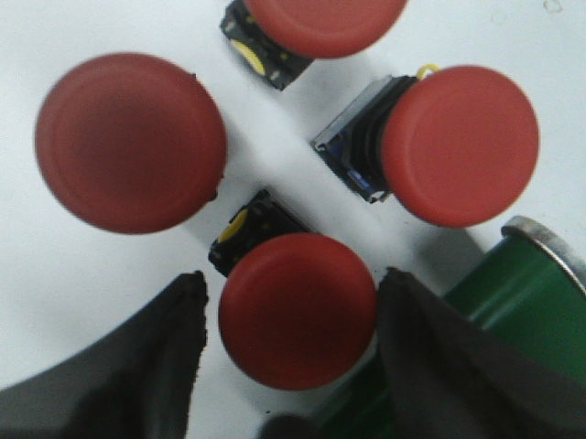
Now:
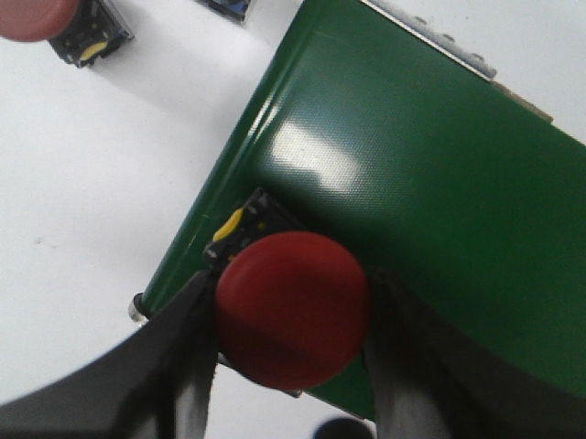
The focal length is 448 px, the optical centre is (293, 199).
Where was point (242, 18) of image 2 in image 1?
[371, 202]
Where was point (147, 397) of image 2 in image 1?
on the gripper
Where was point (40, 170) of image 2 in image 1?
[30, 298]
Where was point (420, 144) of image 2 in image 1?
out of view
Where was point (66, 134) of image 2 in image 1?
[84, 262]
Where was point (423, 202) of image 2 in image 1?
out of view
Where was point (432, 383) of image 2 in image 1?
on the gripper
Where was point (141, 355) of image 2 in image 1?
on the gripper
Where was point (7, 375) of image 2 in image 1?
out of view
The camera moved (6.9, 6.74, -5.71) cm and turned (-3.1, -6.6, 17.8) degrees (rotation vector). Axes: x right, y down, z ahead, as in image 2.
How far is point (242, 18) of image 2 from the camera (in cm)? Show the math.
Same point in image 1: (371, 202)
Lens distortion: small
Without the rotation = (371, 202) rotated by (3.1, 6.6, -17.8) degrees = (418, 145)
Disparity in x = 418 - 242 = 176 px
Pixels from centre = 418 - 293 = 125 px
Depth = (focal length · move right - pixels from centre · move ahead) / disparity = (448 · 6.9 - 125 · (-5.71)) / 176 = (3091.2 - (-713.75)) / 176 = 3804.95 / 176 = 21.6 cm
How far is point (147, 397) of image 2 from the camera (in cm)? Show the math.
Same point in image 1: it moves with the camera, so can't triangulate
Depth ≈ 6.7 cm
